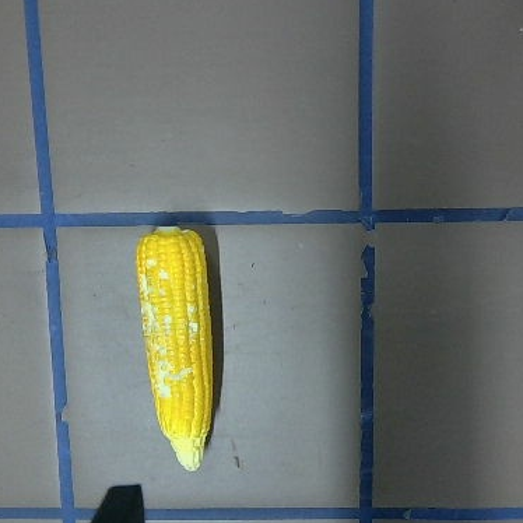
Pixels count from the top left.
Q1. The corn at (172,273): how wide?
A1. approximately 4 centimetres

